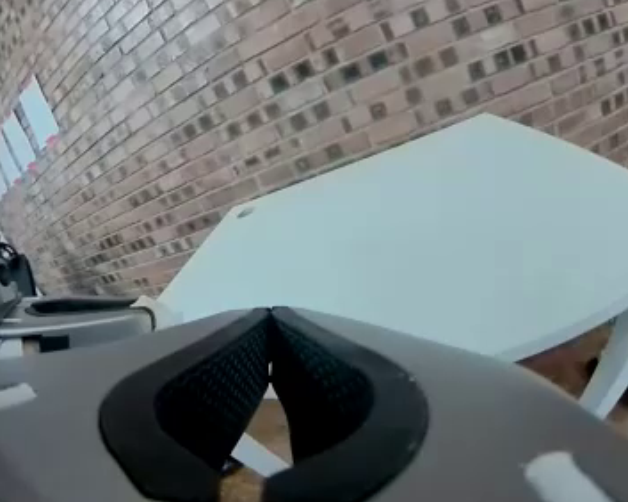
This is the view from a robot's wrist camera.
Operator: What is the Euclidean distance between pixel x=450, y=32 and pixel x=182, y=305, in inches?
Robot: Around 33.8 inches
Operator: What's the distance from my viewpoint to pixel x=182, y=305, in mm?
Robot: Around 461 millimetres
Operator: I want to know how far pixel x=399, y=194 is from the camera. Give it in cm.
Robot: Around 47.8 centimetres
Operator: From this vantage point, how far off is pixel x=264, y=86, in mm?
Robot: Around 616 millimetres
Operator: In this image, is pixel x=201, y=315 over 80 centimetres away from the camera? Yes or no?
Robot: No
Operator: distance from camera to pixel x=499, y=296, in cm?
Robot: Around 24.4 centimetres
